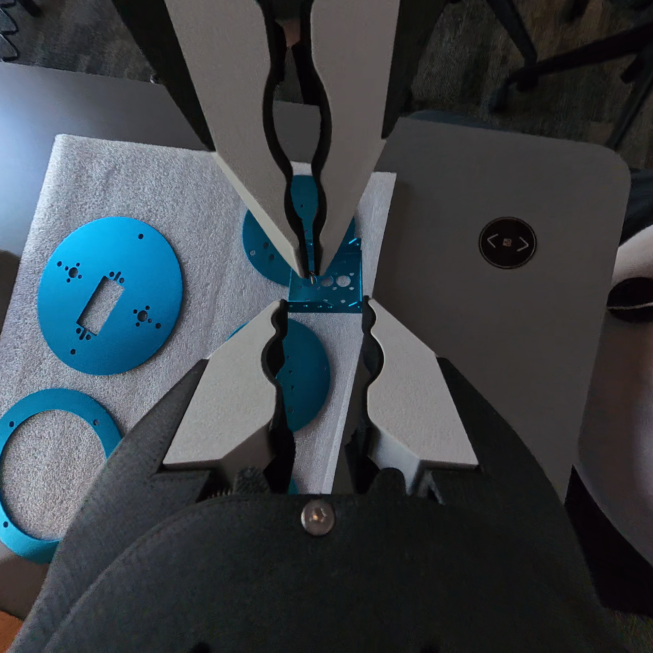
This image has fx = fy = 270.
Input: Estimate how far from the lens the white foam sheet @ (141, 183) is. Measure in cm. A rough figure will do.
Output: 21 centimeters
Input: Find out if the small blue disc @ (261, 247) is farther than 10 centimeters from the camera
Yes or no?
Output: Yes
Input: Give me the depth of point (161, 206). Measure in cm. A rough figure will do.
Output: 21 centimeters
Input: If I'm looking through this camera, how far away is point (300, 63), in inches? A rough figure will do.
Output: 20 inches
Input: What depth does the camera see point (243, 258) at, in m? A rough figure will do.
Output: 0.20 meters
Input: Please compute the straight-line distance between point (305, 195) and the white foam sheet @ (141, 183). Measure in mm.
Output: 131 millimeters
